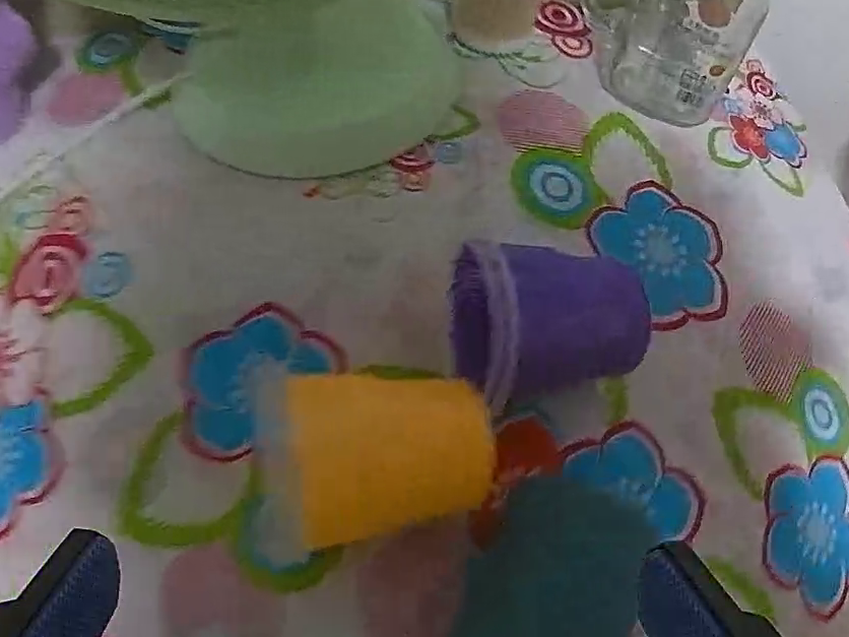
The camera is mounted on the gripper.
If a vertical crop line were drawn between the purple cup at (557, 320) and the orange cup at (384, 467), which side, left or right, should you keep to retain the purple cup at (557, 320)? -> right
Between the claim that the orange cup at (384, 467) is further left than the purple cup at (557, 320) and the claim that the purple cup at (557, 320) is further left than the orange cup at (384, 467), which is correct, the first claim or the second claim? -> the first claim
